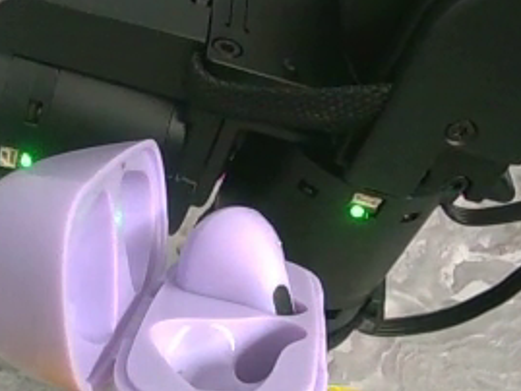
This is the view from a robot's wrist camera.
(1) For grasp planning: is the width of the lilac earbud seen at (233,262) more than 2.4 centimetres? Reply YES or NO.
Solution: NO
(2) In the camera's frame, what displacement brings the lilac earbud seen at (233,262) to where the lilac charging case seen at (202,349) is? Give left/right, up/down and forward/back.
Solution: Left: 0.3 centimetres / down: 0.8 centimetres / back: 0.4 centimetres
